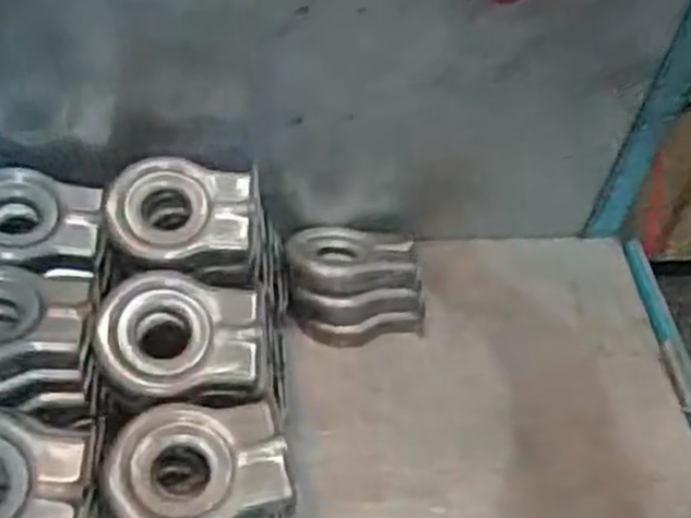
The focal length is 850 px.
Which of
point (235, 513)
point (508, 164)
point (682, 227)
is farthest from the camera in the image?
point (682, 227)

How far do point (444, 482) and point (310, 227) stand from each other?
283 mm

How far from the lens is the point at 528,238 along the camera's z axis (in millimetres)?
883

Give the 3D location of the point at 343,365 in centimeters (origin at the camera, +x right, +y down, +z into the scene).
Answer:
(-0.2, 9.9, 78.4)

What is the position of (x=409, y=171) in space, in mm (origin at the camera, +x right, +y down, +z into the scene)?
(61, -82, 795)

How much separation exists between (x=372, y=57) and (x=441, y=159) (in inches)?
5.63

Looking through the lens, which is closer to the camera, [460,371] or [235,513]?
[235,513]

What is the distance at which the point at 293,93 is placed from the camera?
701mm

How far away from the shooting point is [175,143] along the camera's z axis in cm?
73.0

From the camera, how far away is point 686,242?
1210mm

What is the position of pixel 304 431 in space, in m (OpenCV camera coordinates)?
(-0.036, 0.150, 0.737)

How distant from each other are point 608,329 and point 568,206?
12.7 cm

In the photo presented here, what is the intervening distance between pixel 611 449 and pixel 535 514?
9.6 cm

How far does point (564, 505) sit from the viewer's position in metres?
0.712

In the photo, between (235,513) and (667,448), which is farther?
(667,448)

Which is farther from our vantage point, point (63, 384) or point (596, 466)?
point (596, 466)

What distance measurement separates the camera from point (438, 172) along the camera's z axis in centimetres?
79.9

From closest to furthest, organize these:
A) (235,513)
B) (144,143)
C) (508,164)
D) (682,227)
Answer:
(235,513) < (144,143) < (508,164) < (682,227)

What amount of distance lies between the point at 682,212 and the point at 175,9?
79.2 cm

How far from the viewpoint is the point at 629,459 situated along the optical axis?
0.739 meters

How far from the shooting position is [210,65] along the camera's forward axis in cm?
68.2

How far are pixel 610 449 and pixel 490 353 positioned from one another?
13.6 centimetres

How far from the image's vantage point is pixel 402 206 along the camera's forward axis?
840mm
